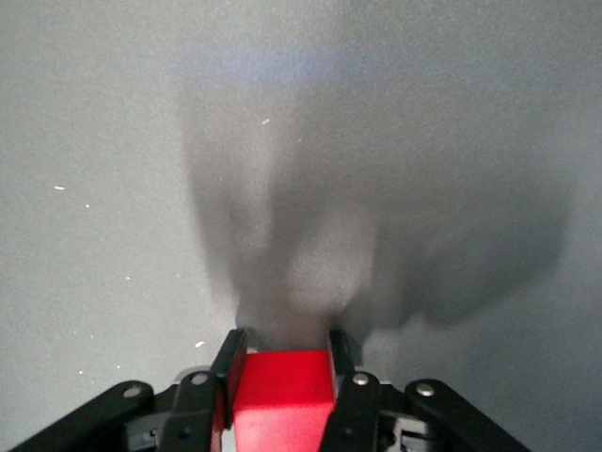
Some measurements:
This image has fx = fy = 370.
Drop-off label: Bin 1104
<question>How far into the scene is pixel 186,120, counting from the camera?</question>
<answer>130 millimeters.</answer>
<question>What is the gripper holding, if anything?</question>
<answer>A red block</answer>
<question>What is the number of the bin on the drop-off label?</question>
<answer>1104</answer>
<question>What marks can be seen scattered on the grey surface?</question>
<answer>There are a few tiny pale specks scattered across it, mostly on the left side.</answer>
<question>depth of the red cube at 281,391</question>
<answer>131 millimeters.</answer>
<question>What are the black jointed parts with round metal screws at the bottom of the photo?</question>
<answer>They are the fingers of a robot gripper.</answer>
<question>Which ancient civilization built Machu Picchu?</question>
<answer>The Inca</answer>
